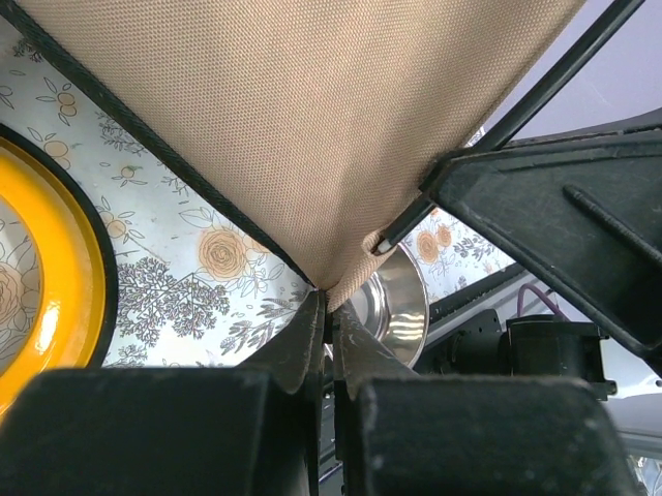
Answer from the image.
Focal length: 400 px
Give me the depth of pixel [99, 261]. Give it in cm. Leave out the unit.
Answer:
25.4
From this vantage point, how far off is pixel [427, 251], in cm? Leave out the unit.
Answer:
48.1
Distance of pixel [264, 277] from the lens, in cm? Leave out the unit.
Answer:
33.3
